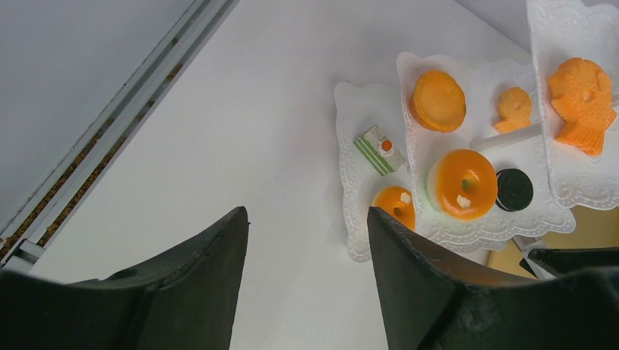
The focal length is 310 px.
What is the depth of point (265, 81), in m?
0.437
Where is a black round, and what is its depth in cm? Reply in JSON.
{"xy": [514, 197], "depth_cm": 32.6}
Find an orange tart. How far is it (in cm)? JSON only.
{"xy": [460, 184], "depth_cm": 28.9}
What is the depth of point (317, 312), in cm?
39.0
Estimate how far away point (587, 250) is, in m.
0.342
